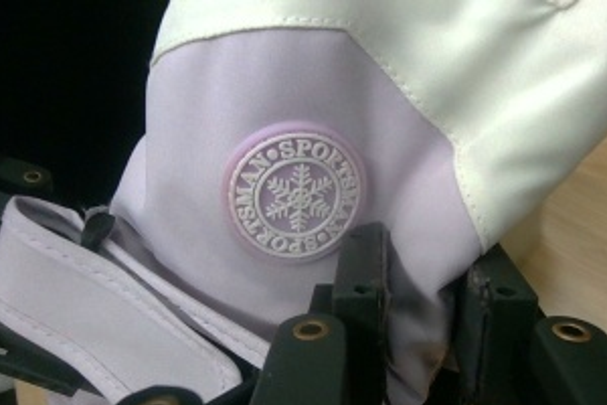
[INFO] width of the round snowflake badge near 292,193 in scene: 2.7 centimeters
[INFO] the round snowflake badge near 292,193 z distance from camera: 9.1 centimeters
